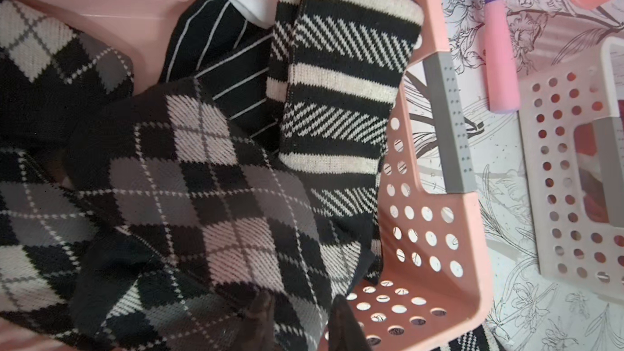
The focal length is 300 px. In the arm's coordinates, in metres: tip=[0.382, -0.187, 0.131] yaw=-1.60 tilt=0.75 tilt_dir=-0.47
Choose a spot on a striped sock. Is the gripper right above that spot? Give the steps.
Striped sock: at (334, 63)
Where the gripper would land: (267, 279)
Offset right in the picture ≈ 0.039 m
Offset up in the picture ≈ 0.105 m
Picture right, in the arm's axes = (cos(yaw), sin(yaw)) = (cos(-1.60), sin(-1.60)) = (-0.029, -1.000)
Picture up, in the arm's axes = (-sin(yaw), cos(yaw)) = (1.000, -0.029)
Move = offset right × picture right + offset up × picture up = 0.039 × (-0.029, -1.000) + 0.105 × (1.000, -0.029) = (0.104, -0.042) m
New position = tip + move = (0.382, -0.187) + (0.104, -0.042) = (0.486, -0.229) m
Length of the move = √(0.104² + (-0.042)²) = 0.112 m
Lined up (within 0.02 m)? 0.112 ≥ 0.02, so no
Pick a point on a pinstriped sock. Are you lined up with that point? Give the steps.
Pinstriped sock: at (214, 48)
Where the gripper would land: (267, 279)
Offset right in the picture ≈ -0.024 m
Offset up in the picture ≈ 0.126 m
Picture right, in the arm's axes = (cos(yaw), sin(yaw)) = (cos(-1.60), sin(-1.60)) = (-0.029, -1.000)
Picture up, in the arm's axes = (-sin(yaw), cos(yaw)) = (1.000, -0.029)
Move = offset right × picture right + offset up × picture up = -0.024 × (-0.029, -1.000) + 0.126 × (1.000, -0.029) = (0.127, 0.020) m
New position = tip + move = (0.382, -0.187) + (0.127, 0.020) = (0.509, -0.167) m
Length of the move = √(0.127² + 0.020²) = 0.129 m
Lined up (within 0.02 m)? 0.129 ≥ 0.02, so no
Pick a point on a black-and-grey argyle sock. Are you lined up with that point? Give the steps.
Black-and-grey argyle sock: at (214, 194)
Where the gripper would land: (267, 279)
Offset right in the picture ≈ -0.022 m
Offset up in the picture ≈ 0.036 m
Picture right, in the arm's axes = (cos(yaw), sin(yaw)) = (cos(-1.60), sin(-1.60)) = (-0.029, -1.000)
Picture up, in the arm's axes = (-sin(yaw), cos(yaw)) = (1.000, -0.029)
Move = offset right × picture right + offset up × picture up = -0.022 × (-0.029, -1.000) + 0.036 × (1.000, -0.029) = (0.037, 0.021) m
New position = tip + move = (0.382, -0.187) + (0.037, 0.021) = (0.419, -0.166) m
Length of the move = √(0.037² + 0.021²) = 0.043 m
Lined up (within 0.02 m)? 0.043 ≥ 0.02, so no
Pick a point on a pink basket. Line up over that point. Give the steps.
Pink basket: at (479, 243)
Where the gripper would land: (267, 279)
Offset right in the picture ≈ 0.120 m
Offset up in the picture ≈ 0.011 m
Picture right, in the arm's axes = (cos(yaw), sin(yaw)) = (cos(-1.60), sin(-1.60)) = (-0.029, -1.000)
Picture up, in the arm's axes = (-sin(yaw), cos(yaw)) = (1.000, -0.029)
Move = offset right × picture right + offset up × picture up = 0.120 × (-0.029, -1.000) + 0.011 × (1.000, -0.029) = (0.008, -0.120) m
New position = tip + move = (0.382, -0.187) + (0.008, -0.120) = (0.390, -0.307) m
Length of the move = √(0.008² + (-0.120)²) = 0.120 m
Lined up before moving (within 0.02 m)? 0.120 ≥ 0.02, so no
